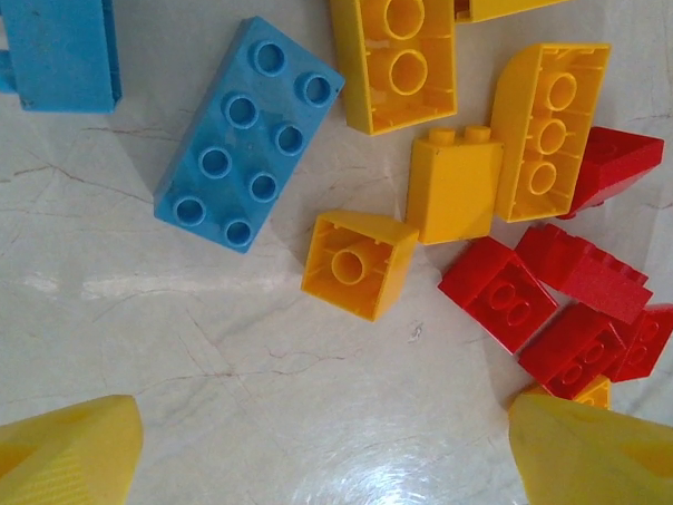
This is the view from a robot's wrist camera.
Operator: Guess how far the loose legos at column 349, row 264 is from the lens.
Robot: 16.3 cm
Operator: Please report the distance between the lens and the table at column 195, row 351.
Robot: 17.2 cm
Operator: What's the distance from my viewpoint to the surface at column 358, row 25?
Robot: 12.0 cm
